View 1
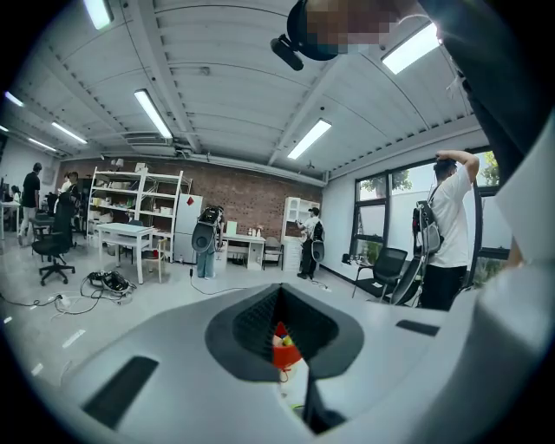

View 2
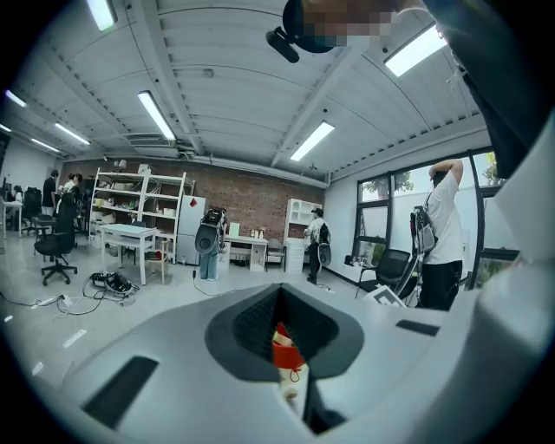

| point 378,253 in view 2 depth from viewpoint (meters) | 2.30 |
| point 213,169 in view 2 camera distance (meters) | 3.04 |
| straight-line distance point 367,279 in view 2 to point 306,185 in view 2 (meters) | 2.93 |
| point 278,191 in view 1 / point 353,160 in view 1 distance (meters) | 2.06 |
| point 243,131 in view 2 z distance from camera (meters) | 2.19 |
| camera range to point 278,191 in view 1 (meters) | 3.55 |
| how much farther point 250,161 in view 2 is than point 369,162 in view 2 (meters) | 1.09 |
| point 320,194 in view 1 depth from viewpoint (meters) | 3.99 |
